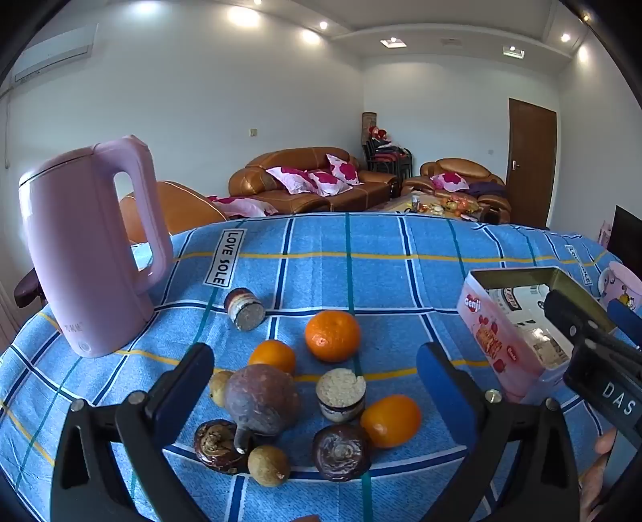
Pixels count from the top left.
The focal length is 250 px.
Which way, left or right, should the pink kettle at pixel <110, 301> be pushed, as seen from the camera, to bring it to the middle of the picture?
right
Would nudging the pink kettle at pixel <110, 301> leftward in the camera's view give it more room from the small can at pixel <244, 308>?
yes
